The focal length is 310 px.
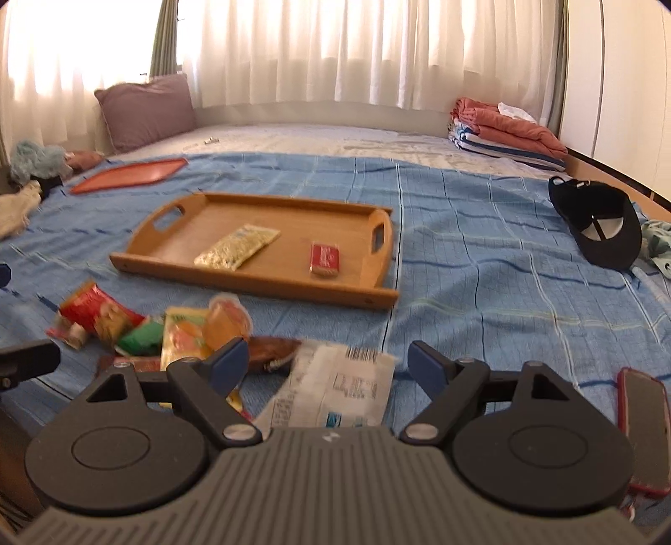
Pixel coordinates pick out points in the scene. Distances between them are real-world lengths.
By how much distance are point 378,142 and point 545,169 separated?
31.64 inches

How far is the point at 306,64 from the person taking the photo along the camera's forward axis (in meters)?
1.458

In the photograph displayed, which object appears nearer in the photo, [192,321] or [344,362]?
[344,362]

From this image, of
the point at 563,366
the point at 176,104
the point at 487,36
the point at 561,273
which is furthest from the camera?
the point at 176,104

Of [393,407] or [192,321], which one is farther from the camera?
[192,321]

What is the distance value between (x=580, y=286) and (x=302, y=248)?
0.430 metres

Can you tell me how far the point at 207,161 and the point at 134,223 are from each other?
45.8cm

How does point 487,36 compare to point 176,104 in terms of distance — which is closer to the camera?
point 487,36

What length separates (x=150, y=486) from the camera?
0.036 m

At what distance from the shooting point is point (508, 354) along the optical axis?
26.3 centimetres

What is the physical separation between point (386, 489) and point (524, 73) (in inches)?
77.66

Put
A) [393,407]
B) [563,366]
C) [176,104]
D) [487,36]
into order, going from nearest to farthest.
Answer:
[393,407]
[563,366]
[487,36]
[176,104]

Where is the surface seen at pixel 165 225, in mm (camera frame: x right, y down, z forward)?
(-274, -69, 459)

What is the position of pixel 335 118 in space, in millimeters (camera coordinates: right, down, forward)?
(16, -828, 1605)

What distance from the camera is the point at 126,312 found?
258 millimetres

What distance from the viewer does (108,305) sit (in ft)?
0.816

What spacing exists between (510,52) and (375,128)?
940 mm

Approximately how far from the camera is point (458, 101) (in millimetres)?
1435

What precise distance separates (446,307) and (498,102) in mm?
1664

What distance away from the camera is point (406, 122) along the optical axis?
155.4cm

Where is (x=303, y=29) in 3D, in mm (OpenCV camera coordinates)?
(-158, -1300, 1339)

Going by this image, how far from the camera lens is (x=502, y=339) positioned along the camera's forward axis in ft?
0.933

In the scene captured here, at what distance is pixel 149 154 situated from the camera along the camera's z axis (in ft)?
3.596
